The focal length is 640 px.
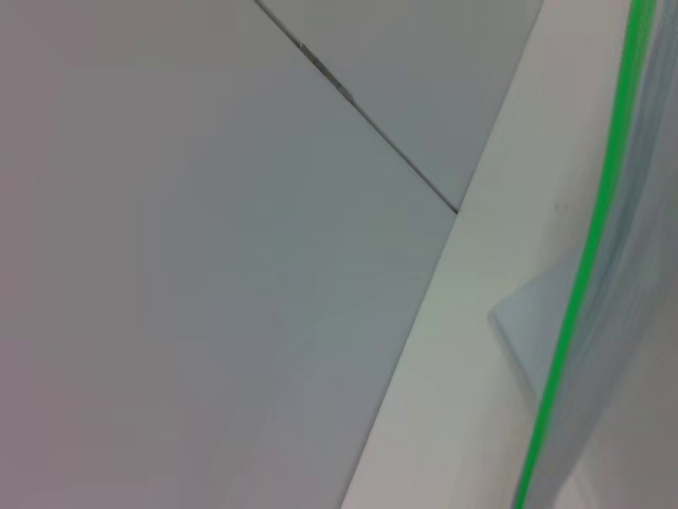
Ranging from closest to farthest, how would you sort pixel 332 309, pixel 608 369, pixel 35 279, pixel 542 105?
pixel 35 279, pixel 608 369, pixel 332 309, pixel 542 105

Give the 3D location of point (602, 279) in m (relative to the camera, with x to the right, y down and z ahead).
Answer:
(0.140, 0.011, 0.336)

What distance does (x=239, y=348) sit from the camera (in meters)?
0.33

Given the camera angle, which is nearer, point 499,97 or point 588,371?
point 588,371

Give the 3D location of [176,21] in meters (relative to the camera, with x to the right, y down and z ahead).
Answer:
(-0.074, -0.113, 0.311)

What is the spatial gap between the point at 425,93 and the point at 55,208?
0.25 m

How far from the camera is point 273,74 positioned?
34.8cm

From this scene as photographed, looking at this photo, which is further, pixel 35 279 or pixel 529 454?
pixel 529 454

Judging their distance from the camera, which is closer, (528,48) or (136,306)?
(136,306)

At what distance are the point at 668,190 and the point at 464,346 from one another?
0.14 meters

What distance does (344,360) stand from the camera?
383 mm

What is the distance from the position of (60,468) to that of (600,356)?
25.1 centimetres

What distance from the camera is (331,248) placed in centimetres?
37.6

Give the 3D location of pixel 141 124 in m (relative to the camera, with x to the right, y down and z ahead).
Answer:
(-0.088, -0.061, 0.299)

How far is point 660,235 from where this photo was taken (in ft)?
1.08

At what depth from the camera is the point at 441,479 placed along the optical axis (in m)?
0.34

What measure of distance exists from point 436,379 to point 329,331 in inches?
2.70

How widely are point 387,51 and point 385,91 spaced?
0.03 meters

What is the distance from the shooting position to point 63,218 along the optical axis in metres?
0.28

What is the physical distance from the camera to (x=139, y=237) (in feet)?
0.98

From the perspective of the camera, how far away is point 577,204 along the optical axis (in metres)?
0.38

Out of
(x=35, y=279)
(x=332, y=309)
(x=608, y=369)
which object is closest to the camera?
(x=35, y=279)

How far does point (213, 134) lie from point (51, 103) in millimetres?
78
